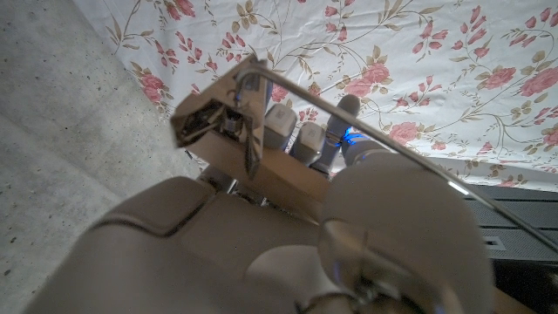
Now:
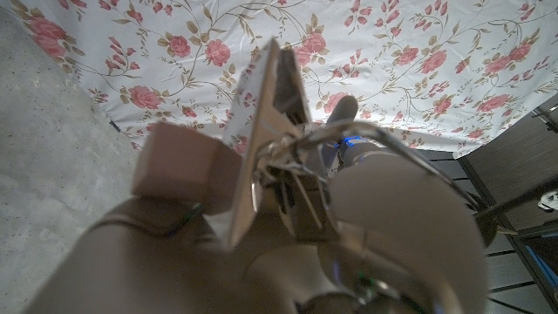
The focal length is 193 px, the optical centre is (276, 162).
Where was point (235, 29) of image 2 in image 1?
[294, 68]
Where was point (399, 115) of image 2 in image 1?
[487, 146]
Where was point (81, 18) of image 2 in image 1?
[174, 72]
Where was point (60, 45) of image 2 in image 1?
[158, 93]
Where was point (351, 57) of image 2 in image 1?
[421, 84]
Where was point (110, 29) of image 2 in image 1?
[193, 78]
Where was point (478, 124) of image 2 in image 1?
out of view
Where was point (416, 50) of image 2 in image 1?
[512, 70]
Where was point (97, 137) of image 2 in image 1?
[174, 162]
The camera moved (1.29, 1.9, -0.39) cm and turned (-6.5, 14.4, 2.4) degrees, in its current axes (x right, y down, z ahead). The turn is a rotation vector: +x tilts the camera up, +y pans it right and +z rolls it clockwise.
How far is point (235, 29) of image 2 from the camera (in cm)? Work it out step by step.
In image 1: (294, 68)
Lens distortion: small, but non-square pixels can throw off triangulation
Depth ≈ 42.7 cm
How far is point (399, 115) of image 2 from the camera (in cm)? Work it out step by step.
In image 1: (487, 146)
Lens distortion: small
Without the rotation = (487, 146) rotated by (6.5, -14.4, -2.4) degrees = (403, 123)
Parallax in y = 123 − 115 = 8 px, too small to triangulate
Depth ≈ 68.7 cm
